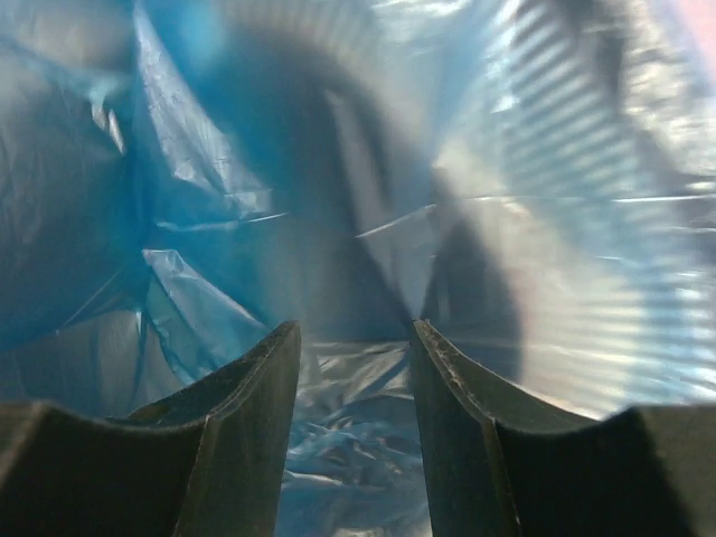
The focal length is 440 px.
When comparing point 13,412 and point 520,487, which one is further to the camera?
point 520,487

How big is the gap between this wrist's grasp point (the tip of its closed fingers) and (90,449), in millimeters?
111

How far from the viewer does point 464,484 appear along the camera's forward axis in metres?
0.076

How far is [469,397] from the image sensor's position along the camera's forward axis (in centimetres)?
8.3

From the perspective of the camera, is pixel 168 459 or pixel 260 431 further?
pixel 260 431

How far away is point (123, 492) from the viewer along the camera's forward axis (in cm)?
4.6

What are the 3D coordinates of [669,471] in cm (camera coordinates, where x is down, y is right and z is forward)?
(1.4, 2.3, 3.1)

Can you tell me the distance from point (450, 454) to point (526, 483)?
3.6 centimetres

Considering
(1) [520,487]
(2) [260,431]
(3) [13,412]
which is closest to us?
(3) [13,412]

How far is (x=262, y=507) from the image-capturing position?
0.313ft

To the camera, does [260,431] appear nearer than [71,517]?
No

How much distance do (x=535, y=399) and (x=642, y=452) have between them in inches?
2.03

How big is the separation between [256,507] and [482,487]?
0.162 feet

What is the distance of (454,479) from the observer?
84 mm

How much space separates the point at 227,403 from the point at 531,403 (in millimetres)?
56

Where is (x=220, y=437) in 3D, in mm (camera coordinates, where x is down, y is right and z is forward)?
(25, -21, 67)

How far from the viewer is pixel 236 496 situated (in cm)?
7.6

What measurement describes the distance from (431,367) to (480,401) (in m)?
0.027

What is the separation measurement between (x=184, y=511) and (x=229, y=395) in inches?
1.02

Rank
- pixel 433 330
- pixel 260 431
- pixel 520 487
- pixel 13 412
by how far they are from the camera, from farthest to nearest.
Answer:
pixel 433 330, pixel 260 431, pixel 520 487, pixel 13 412

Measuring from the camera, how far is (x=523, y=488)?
5.4 cm

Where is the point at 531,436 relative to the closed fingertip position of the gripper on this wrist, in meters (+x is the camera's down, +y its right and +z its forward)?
(-0.002, 0.020, -0.103)

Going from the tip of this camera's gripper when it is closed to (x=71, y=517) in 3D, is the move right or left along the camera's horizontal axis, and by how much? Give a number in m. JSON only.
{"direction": "left", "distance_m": 0.024}

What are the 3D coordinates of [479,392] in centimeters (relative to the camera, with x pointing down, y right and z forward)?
(2.4, 2.4, 8.7)

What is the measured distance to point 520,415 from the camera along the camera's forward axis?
7.3cm

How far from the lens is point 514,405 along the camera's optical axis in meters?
0.079
